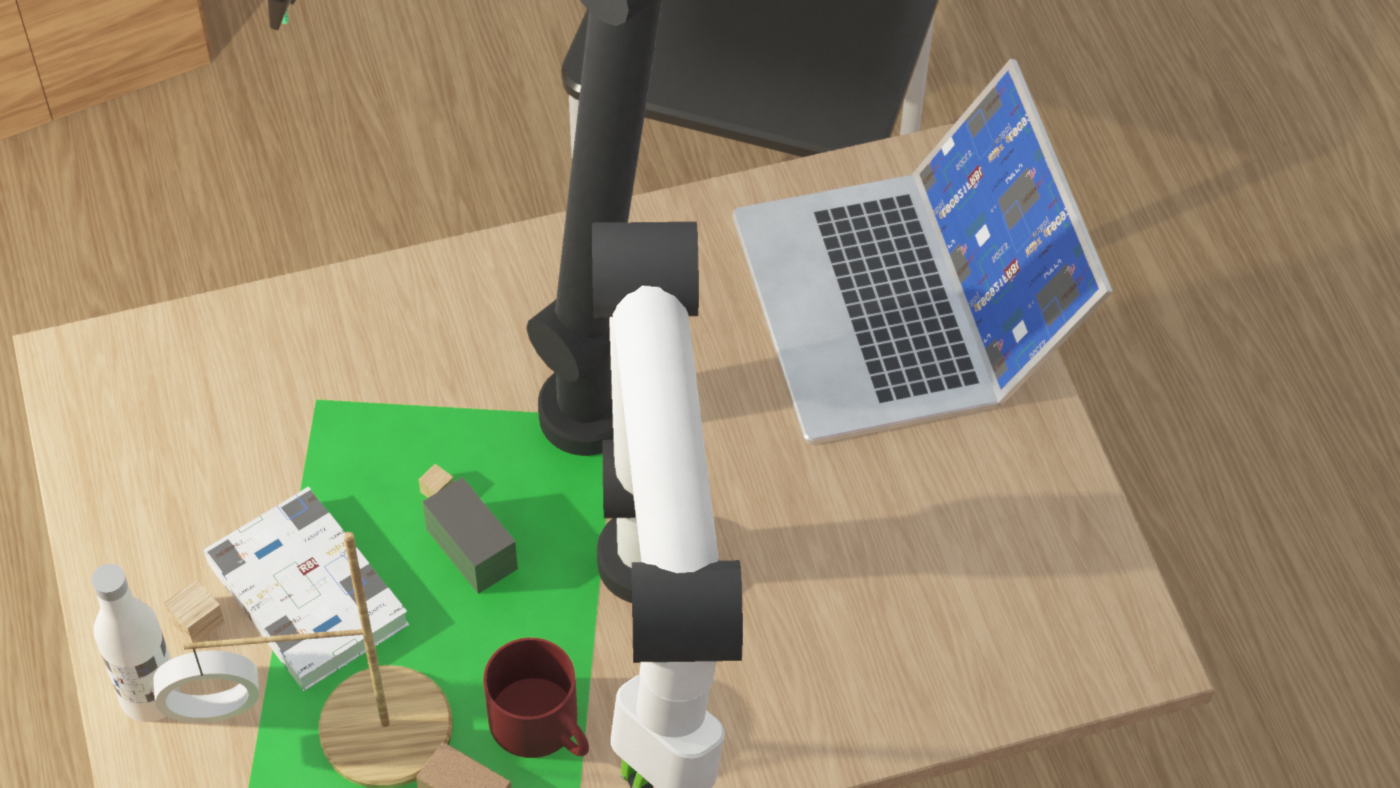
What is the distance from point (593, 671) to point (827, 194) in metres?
0.65

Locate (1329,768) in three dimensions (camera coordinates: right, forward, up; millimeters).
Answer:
(812, 3295, -483)

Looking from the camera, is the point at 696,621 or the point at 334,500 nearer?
the point at 696,621

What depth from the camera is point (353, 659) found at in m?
2.54

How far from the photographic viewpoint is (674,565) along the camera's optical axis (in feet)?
6.32

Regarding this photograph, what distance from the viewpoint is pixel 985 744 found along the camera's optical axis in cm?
249.8

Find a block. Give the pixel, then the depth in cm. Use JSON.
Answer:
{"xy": [434, 481], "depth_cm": 262.8}

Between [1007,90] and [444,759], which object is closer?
[444,759]

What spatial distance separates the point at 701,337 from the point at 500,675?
476 mm

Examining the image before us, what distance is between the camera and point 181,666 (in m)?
2.36

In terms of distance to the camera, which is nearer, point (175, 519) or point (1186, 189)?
point (175, 519)

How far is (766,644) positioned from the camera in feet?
8.39

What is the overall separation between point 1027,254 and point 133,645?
1003 millimetres

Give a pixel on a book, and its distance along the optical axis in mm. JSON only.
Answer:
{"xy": [303, 586], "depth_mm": 2553}

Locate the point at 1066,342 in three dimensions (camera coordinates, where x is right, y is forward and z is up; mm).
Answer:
(526, 3665, 74)

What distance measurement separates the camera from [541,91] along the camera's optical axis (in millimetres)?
3914

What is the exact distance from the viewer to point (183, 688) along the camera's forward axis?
252.0 centimetres

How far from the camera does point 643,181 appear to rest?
3818mm

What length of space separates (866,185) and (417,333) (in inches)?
20.94
